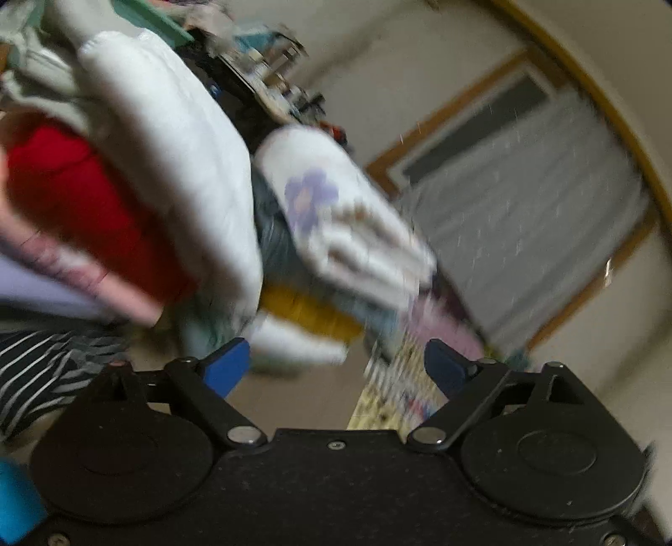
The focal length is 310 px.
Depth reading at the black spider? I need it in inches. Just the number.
Not in the image.

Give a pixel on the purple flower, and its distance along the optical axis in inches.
[311, 192], 9.0 inches

